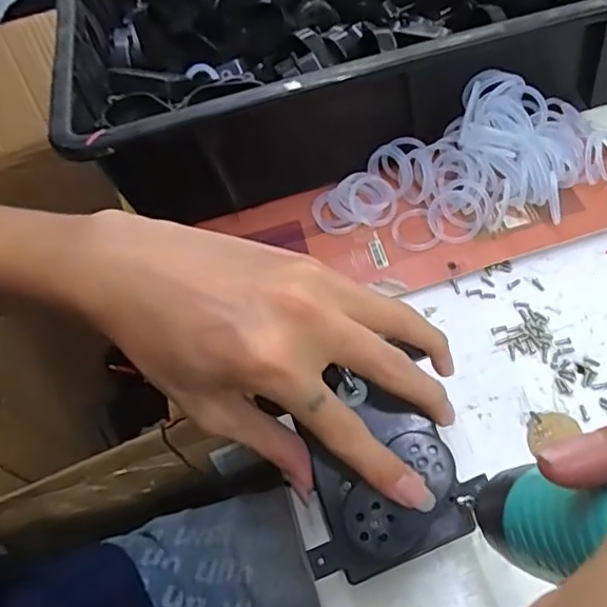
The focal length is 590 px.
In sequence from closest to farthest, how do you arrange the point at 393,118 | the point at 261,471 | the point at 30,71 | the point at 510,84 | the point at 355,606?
the point at 355,606 < the point at 510,84 < the point at 393,118 < the point at 261,471 < the point at 30,71

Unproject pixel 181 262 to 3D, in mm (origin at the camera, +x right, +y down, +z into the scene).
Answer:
(-43, -16, 241)

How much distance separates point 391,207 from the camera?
0.39 meters

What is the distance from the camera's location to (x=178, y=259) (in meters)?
0.24

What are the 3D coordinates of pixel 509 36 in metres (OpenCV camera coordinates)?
(0.126, -0.161, 0.337)

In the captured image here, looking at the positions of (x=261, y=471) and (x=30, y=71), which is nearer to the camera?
(x=261, y=471)

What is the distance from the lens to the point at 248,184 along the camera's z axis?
41.4 cm

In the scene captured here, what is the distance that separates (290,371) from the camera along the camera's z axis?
8.50 inches

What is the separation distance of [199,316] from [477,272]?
19.1cm

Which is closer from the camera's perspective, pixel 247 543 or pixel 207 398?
pixel 207 398

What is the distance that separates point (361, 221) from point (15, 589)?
0.32 meters

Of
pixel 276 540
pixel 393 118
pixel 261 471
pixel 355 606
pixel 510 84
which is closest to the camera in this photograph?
pixel 355 606

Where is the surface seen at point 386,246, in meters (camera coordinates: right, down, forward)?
(0.057, -0.037, 0.374)

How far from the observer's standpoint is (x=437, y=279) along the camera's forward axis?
35.3 cm

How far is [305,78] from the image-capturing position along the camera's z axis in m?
0.34

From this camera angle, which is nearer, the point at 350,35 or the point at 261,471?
the point at 350,35

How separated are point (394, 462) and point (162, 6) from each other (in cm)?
39.7

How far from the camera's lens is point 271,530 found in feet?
1.59

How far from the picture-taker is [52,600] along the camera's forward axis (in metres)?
0.42

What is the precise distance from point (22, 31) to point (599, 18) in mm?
706

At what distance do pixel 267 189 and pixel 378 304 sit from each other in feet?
0.65

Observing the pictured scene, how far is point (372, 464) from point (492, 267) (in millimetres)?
167

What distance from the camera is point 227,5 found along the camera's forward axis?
17.62 inches
